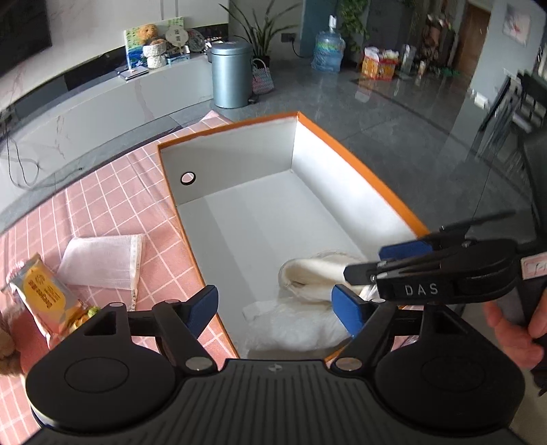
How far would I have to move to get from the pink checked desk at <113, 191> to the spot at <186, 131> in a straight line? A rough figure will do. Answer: Approx. 0.21 m
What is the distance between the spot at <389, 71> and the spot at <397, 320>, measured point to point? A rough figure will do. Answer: Approx. 2.89 m
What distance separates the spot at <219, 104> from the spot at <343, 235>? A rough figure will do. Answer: Approx. 1.39 m
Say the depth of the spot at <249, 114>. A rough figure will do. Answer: Approx. 1.39 m
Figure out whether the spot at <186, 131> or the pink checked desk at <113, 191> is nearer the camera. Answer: The pink checked desk at <113, 191>
